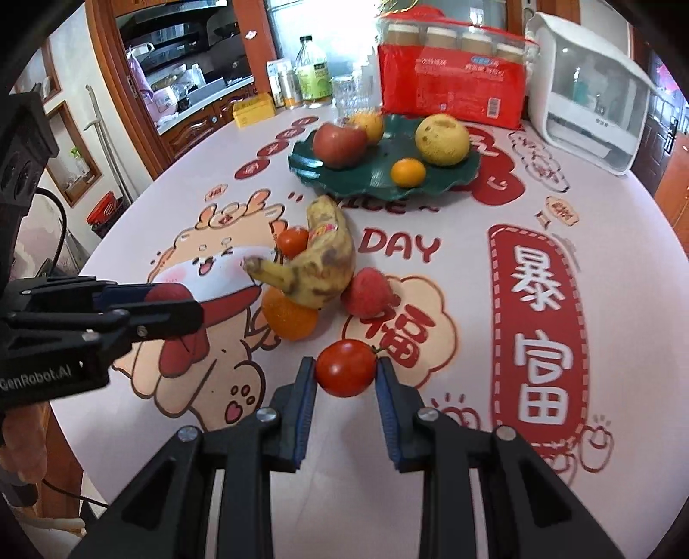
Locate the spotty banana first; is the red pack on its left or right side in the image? right
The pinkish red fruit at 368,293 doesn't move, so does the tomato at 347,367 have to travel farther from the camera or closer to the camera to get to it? farther
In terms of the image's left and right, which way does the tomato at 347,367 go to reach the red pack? right
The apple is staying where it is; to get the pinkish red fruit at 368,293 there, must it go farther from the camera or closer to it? farther
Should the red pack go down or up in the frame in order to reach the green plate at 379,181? down
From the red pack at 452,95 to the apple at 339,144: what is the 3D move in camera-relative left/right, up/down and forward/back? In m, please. left by 0.202; down by 0.197; back by 0.085
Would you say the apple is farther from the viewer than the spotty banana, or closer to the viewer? farther
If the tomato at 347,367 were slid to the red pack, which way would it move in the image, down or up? up
